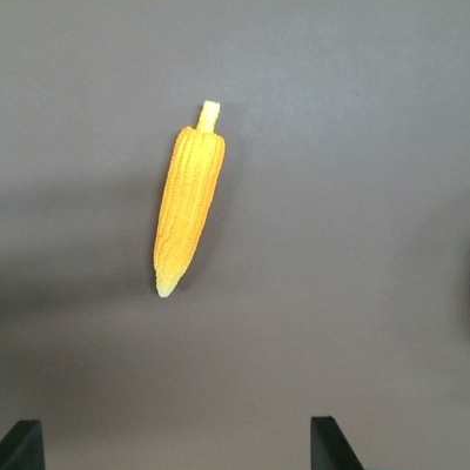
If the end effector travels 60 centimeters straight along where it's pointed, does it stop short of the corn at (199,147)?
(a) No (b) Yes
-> (a)
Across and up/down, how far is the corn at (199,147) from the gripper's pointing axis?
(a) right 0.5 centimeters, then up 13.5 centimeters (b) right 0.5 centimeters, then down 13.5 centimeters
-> (a)
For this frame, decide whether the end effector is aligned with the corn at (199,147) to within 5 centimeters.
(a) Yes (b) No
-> (b)
